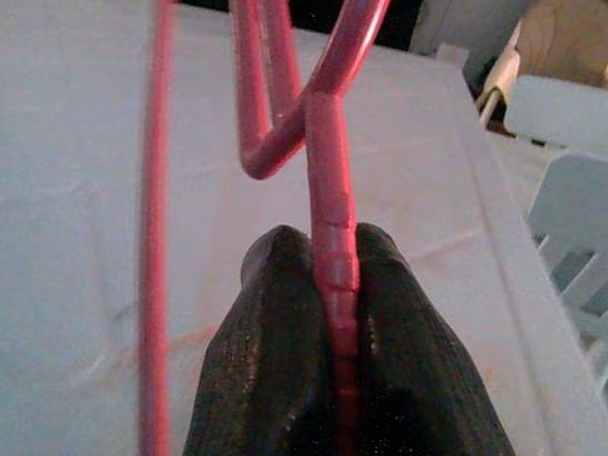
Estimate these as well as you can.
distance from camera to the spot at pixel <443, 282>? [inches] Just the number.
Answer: 8.7
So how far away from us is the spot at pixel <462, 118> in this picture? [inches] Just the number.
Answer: 18.5
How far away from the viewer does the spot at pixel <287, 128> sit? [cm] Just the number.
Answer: 8.7
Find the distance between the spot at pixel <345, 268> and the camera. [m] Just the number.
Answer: 0.072
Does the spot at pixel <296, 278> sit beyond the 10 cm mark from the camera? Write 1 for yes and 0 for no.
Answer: 0
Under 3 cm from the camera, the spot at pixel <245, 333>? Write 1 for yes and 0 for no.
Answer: 0
